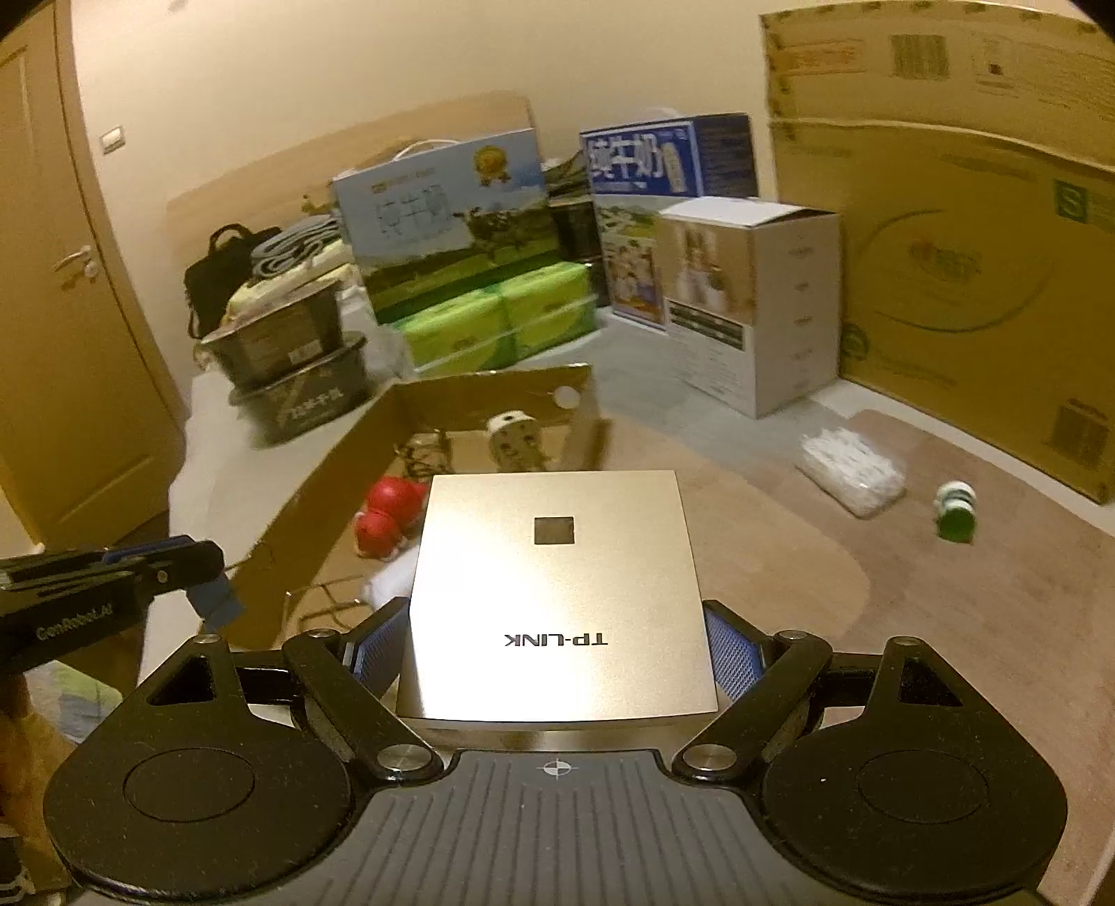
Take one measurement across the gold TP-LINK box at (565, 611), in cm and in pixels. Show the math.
Real size ≈ 7.4 cm
Endpoints: (410, 613), (702, 610)
Size in pixels = √((702 − 410)² + (613 − 610)²) = 292 px
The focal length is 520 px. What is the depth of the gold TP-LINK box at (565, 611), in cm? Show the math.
Distance from the camera = focal length × real size / size in pixels = 520 × 7.4 / 292 = 13.2 cm
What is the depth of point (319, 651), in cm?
8.4
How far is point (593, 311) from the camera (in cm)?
68.1
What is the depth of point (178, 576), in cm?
17.5
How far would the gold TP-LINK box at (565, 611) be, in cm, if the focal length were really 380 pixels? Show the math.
Distance from the camera = focal length × real size / size in pixels = 380 × 7.4 / 292 = 9.6 cm
